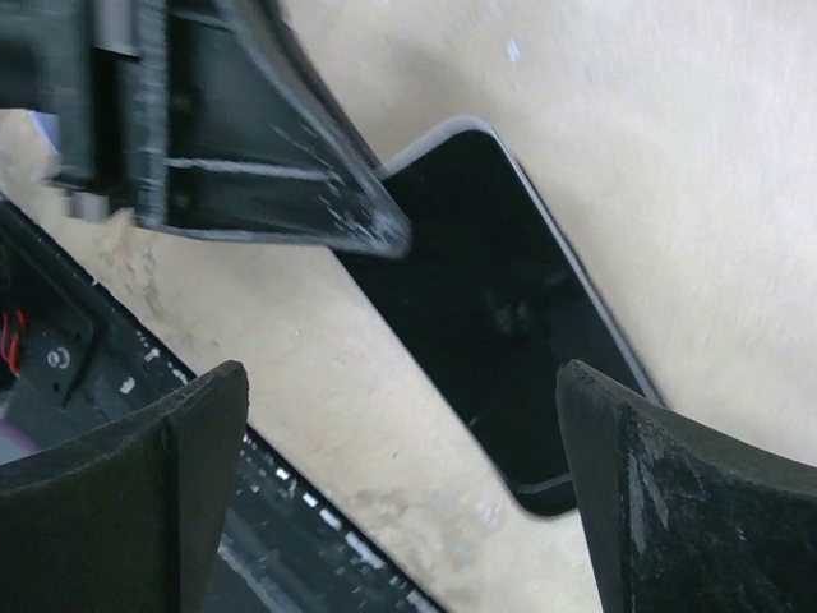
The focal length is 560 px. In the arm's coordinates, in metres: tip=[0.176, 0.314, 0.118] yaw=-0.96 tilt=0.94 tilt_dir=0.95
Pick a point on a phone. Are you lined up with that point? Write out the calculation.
Phone: pixel (487, 300)
Spot straight below the gripper: (474, 351)
Gap right in the image ≈ 0.007 m
Gap up in the image ≈ 0.018 m
Image right, in the arm's axes = (cos(yaw), sin(yaw)) = (cos(-0.96), sin(-0.96)) = (0.574, -0.819)
Image up, in the arm's axes = (-sin(yaw), cos(yaw)) = (0.819, 0.574)
Move = gap right · image right + gap up · image up = 0.007 · (0.574, -0.819) + 0.018 · (0.819, 0.574) = (0.019, 0.005) m
Goal = tip + move = (0.176, 0.314) + (0.019, 0.005) = (0.195, 0.319) m
Distance to move = √(0.019² + 0.005²) = 0.01965 m
Lined up (within 0.02 m)? 0.01965 < 0.02, so yes
